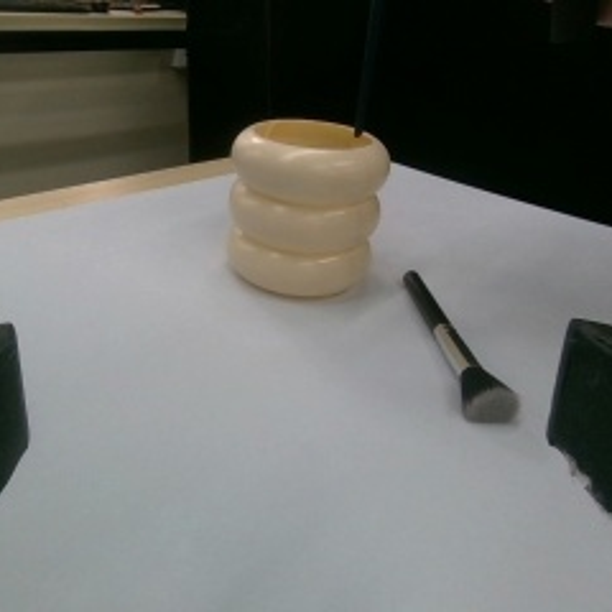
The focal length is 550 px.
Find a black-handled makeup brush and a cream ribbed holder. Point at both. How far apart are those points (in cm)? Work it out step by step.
Black-handled makeup brush: pixel (488, 401), depth ≈ 26.6 cm
Cream ribbed holder: pixel (312, 169), depth ≈ 31.9 cm
Gap in the image plane ≈ 14.7 cm
Depth gap = 31.9 - 26.6 = 5.3 cm
Straight-line distance = √(gap in the image plane² + depth gap²) = √(14.7² + 5.3²) = 15.6 cm
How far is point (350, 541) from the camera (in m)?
0.208
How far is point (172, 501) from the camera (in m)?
0.218
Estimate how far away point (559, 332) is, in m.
0.351
